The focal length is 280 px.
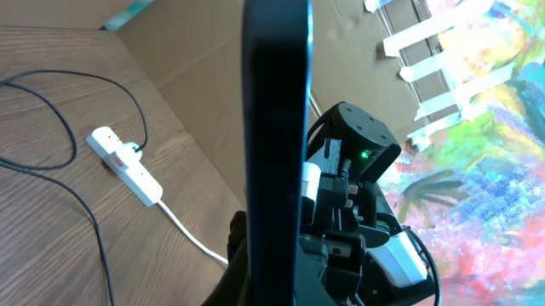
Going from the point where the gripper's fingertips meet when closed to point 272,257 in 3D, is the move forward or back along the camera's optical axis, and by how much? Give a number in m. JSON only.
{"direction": "back", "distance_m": 0.034}

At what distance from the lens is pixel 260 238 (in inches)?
2.34

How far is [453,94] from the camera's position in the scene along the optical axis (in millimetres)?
923

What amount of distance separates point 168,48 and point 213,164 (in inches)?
16.82

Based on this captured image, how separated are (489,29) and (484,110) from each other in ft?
0.849

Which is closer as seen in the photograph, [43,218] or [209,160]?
[43,218]

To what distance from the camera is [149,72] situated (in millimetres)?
924

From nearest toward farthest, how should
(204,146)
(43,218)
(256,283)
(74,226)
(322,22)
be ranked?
(256,283), (43,218), (74,226), (322,22), (204,146)

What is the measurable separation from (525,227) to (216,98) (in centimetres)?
129.8

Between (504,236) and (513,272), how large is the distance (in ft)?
0.633

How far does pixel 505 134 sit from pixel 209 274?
1.087 m

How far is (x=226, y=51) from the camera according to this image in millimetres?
890

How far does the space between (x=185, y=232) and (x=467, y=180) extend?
1.025m

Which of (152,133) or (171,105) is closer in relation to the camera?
(152,133)

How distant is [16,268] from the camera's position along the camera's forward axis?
1.247 feet

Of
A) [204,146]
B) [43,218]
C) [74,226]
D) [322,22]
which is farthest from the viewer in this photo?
[204,146]

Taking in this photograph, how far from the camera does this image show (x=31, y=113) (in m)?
0.503

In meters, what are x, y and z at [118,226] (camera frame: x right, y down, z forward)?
(-0.312, 0.147, 0.554)

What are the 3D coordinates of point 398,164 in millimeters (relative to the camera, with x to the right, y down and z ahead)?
(465, 40, 1029)

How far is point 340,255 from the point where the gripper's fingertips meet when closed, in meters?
0.128

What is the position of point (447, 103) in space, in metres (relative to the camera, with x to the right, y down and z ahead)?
(0.592, -0.172, 0.934)

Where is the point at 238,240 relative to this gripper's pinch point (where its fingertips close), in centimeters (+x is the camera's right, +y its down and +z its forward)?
(-2.4, 2.9, 10.3)

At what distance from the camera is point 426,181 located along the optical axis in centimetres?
105.3

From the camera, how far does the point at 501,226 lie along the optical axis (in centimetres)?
109.9

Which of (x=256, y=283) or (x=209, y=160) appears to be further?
(x=209, y=160)

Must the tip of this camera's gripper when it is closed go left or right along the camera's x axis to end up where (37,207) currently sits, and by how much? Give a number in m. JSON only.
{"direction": "left", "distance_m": 0.377}

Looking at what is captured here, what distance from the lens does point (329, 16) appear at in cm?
84.7
